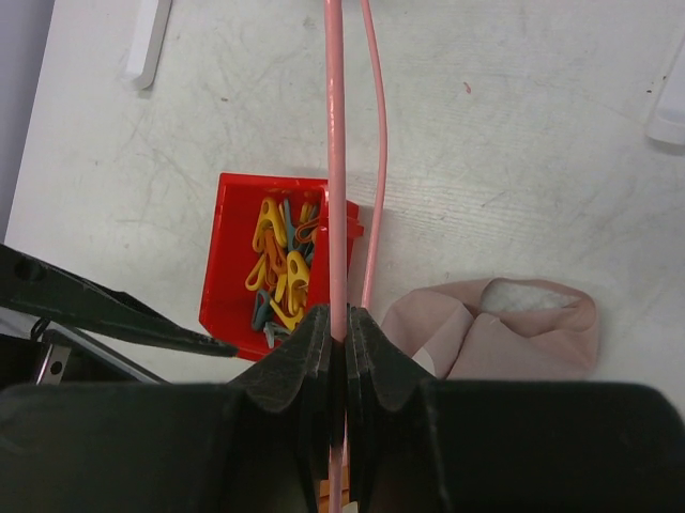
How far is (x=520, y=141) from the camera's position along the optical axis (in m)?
0.35

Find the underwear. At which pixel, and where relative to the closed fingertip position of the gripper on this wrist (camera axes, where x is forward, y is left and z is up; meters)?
[503,326], offset (0.189, -0.134, -0.039)

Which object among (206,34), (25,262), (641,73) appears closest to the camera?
(25,262)

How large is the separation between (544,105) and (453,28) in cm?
11.2

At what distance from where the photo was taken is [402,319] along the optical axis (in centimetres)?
38.2

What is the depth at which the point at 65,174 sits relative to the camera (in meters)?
0.62

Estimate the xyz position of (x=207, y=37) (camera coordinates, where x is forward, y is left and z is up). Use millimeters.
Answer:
(508, 162, 265)

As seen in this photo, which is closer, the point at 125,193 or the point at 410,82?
the point at 410,82

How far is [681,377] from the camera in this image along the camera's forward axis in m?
0.30

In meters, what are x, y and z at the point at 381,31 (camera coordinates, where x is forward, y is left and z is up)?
(0.411, -0.041, 0.220)

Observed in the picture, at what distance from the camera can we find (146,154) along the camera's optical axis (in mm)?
546

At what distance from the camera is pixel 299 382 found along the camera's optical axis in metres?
0.08

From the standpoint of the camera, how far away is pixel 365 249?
1.336 ft

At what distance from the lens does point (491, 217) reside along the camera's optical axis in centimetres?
35.9

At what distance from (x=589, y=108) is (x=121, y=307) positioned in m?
0.36

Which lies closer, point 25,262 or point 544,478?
point 544,478

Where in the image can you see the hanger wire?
(336, 214)

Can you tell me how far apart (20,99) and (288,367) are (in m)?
0.81

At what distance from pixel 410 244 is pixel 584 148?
160 millimetres
